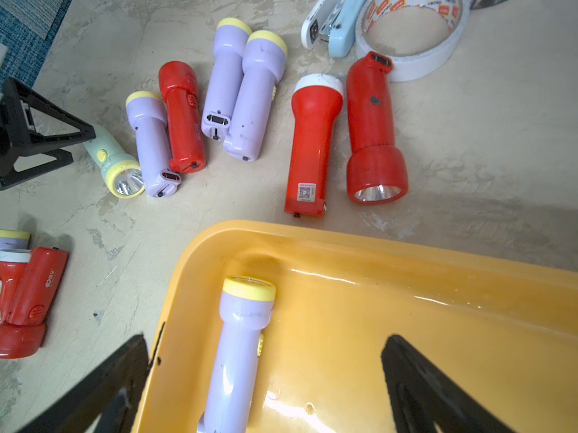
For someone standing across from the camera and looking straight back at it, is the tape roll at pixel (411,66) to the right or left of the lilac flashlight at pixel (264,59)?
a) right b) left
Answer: b
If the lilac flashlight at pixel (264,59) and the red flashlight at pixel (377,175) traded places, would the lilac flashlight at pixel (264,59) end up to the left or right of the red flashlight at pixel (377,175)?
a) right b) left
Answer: a
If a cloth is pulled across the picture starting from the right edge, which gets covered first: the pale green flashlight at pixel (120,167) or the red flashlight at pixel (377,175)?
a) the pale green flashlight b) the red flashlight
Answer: b
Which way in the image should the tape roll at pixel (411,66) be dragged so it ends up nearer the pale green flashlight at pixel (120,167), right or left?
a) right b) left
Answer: b
